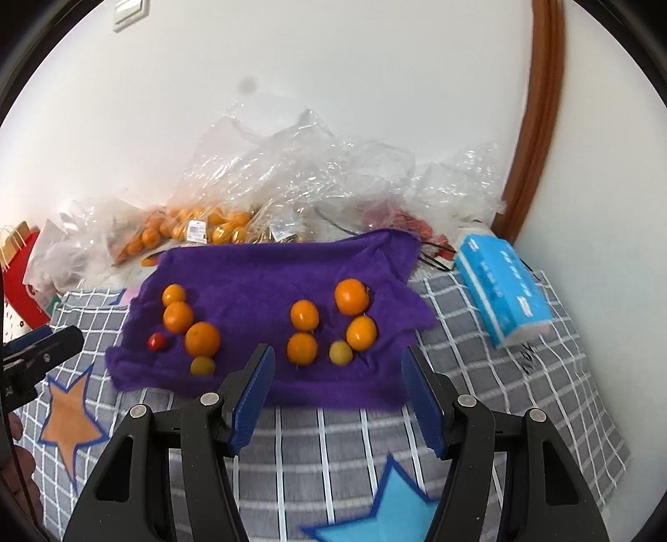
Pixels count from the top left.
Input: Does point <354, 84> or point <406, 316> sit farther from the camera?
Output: point <354, 84>
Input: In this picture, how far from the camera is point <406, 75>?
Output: about 31.6 centimetres
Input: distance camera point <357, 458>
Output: about 19.7 centimetres
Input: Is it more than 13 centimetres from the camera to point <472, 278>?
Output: yep
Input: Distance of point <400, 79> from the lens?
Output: about 32.2 centimetres
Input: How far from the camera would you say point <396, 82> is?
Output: about 32.6 centimetres
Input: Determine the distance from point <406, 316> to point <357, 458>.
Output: about 15.4 centimetres
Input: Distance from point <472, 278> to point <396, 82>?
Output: about 34.3 centimetres
